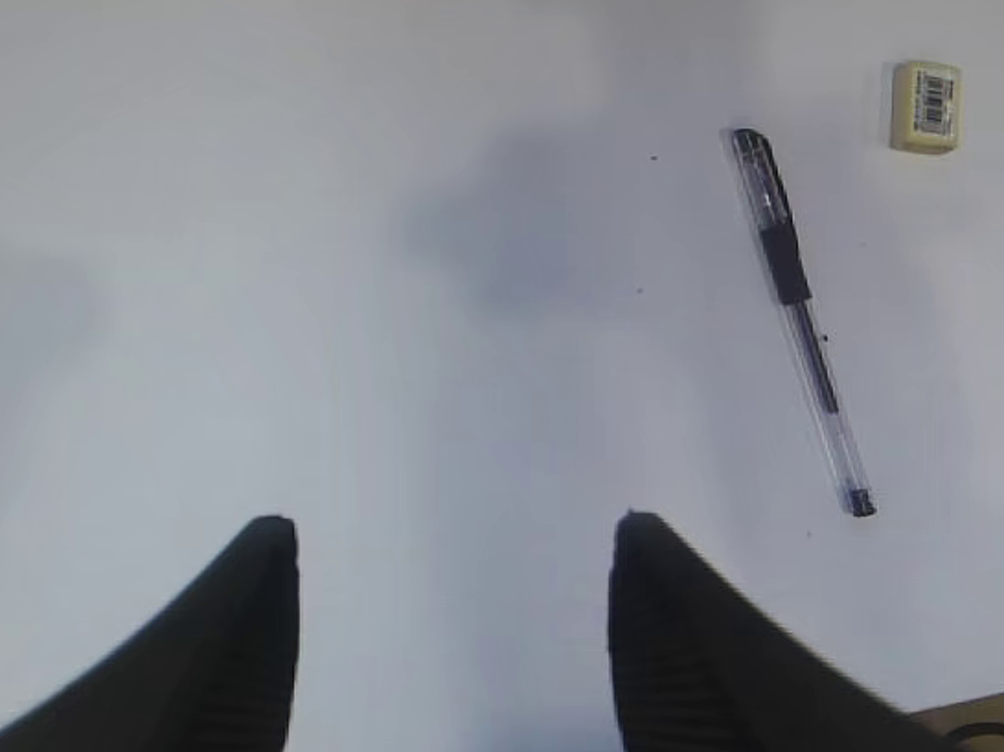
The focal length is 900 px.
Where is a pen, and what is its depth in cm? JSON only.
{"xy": [756, 160], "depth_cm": 34.3}
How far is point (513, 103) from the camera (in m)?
0.34
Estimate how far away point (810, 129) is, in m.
0.35
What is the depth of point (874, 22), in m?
0.36
